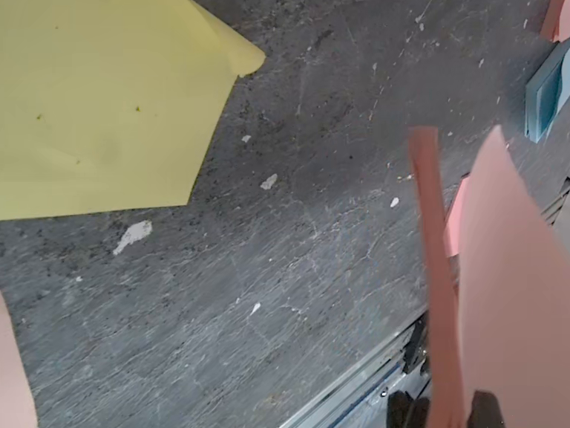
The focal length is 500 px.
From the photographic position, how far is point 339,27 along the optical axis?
0.615 ft

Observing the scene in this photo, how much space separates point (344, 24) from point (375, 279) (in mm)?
191

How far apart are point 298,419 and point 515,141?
26.1cm

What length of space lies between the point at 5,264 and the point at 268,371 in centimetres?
16.7

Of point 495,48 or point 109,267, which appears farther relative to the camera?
point 495,48

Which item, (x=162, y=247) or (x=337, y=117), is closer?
(x=162, y=247)

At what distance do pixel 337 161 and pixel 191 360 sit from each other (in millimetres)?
100

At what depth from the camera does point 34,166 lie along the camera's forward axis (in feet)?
0.475

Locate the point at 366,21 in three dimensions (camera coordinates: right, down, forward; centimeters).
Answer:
(3.1, -7.2, 19.4)

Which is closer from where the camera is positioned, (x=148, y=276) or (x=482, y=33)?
(x=148, y=276)

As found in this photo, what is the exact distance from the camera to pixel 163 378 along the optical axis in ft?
0.792

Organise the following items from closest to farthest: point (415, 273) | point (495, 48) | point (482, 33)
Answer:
point (482, 33)
point (495, 48)
point (415, 273)

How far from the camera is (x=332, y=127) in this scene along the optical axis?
21.9 centimetres

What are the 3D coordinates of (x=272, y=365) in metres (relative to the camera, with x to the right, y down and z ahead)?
(-0.002, 0.076, 0.303)

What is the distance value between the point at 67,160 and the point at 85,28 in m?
0.032

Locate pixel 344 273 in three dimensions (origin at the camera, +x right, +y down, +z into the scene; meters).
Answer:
(0.036, 0.032, 0.304)

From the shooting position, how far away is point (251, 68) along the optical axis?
159 millimetres

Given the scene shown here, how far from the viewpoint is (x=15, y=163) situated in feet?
0.463

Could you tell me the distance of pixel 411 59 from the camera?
0.228 meters

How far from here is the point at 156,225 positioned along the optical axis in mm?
190

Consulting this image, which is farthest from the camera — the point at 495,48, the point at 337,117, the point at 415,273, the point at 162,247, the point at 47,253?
the point at 415,273

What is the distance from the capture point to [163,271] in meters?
0.204

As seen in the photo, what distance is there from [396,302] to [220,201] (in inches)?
9.17
